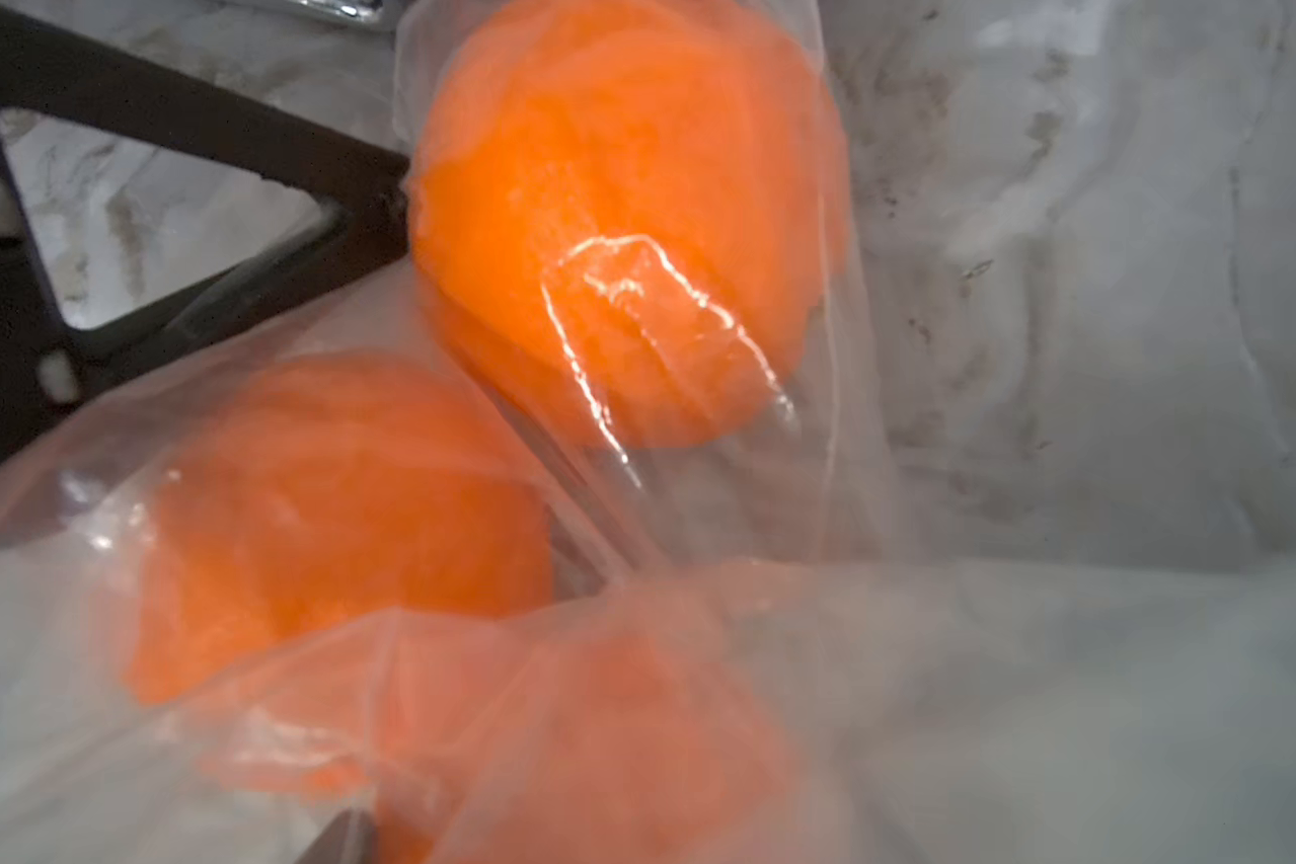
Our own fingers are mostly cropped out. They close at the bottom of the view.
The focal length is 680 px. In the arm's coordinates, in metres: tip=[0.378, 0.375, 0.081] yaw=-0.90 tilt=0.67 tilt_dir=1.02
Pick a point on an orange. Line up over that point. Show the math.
Orange: at (626, 191)
Where the gripper would land: (681, 741)
Offset right in the picture ≈ 0.003 m
Offset up in the picture ≈ 0.089 m
Picture right, in the arm's axes = (cos(yaw), sin(yaw)) = (cos(-0.90), sin(-0.90)) = (0.622, -0.783)
Picture up, in the arm's axes = (-sin(yaw), cos(yaw)) = (0.783, 0.622)
Move = offset right × picture right + offset up × picture up = 0.003 × (0.622, -0.783) + 0.089 × (0.783, 0.622) = (0.072, 0.053) m
New position = tip + move = (0.378, 0.375) + (0.072, 0.053) = (0.450, 0.428) m
Length of the move = √(0.072² + 0.053²) = 0.089 m
Lined up before moving (within 0.02 m)? 0.089 ≥ 0.02, so no
